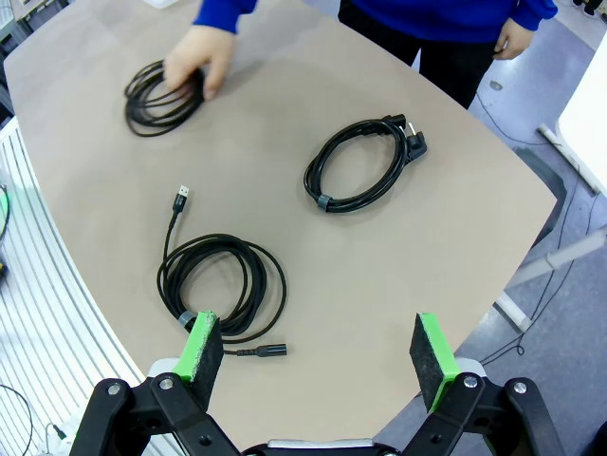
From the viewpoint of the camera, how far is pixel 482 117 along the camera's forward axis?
1.535 m

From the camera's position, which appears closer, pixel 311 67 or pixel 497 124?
pixel 311 67

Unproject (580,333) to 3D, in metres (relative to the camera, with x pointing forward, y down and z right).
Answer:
(1.165, 0.456, 1.274)

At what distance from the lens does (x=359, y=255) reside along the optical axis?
1.348 ft

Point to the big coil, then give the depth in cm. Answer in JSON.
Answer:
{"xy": [220, 282], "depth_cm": 40.2}

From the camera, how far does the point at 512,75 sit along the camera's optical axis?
1654 millimetres

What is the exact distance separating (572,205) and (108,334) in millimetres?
1933

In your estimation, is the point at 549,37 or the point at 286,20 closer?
the point at 286,20

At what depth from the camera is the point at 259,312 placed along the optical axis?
392mm

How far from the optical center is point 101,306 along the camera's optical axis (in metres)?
0.393

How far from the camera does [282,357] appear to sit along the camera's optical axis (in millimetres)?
373

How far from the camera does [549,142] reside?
4.885 feet

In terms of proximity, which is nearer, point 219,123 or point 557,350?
point 219,123

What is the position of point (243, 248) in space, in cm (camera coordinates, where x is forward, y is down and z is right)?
(39.7, 1.6, -7.1)

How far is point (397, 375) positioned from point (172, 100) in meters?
0.510

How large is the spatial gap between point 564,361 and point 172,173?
1636 millimetres

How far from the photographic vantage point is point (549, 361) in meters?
1.141

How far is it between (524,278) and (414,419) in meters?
0.658
